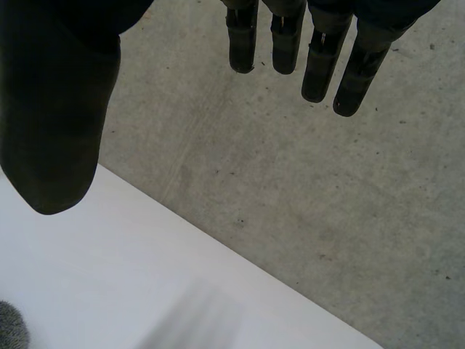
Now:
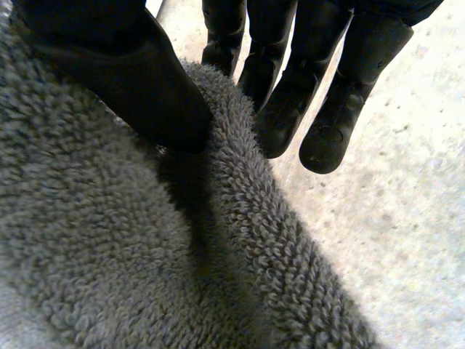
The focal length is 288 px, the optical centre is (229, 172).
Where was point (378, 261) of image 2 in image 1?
[294, 131]
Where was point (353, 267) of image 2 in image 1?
[274, 134]
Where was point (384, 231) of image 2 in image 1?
[303, 108]
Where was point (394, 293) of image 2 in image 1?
[299, 155]
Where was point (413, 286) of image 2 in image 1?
[313, 151]
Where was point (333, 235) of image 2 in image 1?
[263, 108]
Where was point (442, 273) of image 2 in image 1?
[335, 143]
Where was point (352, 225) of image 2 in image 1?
[280, 101]
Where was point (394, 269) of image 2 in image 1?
[303, 138]
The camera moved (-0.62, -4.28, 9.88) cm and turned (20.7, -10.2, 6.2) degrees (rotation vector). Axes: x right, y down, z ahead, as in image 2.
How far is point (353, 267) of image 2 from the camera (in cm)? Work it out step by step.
In image 1: (274, 134)
Lens distortion: small
With the camera's turn undone = (274, 134) rotated by (-20.7, 10.2, -6.2) degrees = (331, 232)
Parallax in y = 232 - 267 = -35 px
Pixels from centre = 232 - 172 = 60 px
Depth = (focal length * move down - pixels from centre * move ahead) / parallax = (288 * (-4.28) - 60 * 9.88) / (-35) = (-1232.64 - 592.8) / (-35) = -1825.44 / (-35) = 52.2 cm
